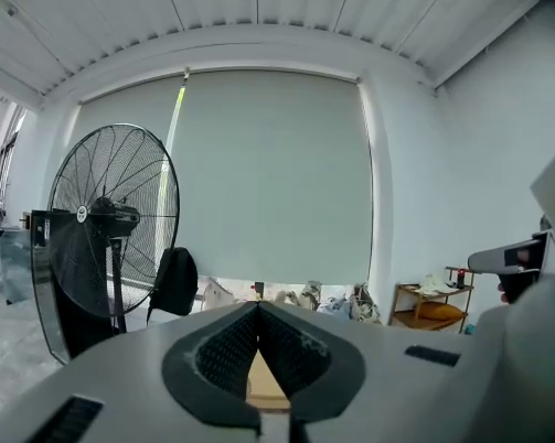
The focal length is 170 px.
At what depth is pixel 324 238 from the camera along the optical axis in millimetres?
1272

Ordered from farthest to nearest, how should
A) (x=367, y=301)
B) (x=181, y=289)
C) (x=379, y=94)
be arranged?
(x=379, y=94)
(x=367, y=301)
(x=181, y=289)

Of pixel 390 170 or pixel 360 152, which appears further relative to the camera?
pixel 360 152

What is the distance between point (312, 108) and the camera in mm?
1328

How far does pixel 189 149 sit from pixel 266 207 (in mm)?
816

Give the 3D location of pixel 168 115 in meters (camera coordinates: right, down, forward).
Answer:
(-0.982, -1.004, 1.195)

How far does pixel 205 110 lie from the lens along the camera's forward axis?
1236 mm

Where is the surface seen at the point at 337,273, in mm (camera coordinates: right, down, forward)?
(473, 408, 1266)

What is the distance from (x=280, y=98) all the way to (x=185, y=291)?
174.7cm

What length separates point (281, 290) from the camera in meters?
1.221

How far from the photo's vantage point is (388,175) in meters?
1.173

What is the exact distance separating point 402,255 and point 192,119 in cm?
202.5

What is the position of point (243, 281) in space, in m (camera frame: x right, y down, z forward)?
(-0.252, 0.456, 1.198)

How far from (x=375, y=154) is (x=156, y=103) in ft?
6.974

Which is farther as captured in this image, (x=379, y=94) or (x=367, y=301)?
(x=379, y=94)

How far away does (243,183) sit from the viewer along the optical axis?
1234mm

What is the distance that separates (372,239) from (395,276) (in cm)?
34.2

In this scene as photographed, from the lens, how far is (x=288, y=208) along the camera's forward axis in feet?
4.121

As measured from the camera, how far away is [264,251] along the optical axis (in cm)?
122.4

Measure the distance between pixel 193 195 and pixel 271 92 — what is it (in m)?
1.164

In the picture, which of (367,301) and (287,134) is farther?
(287,134)

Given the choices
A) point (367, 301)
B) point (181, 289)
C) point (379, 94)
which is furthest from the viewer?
point (379, 94)

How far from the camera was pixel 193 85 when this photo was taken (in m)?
1.238
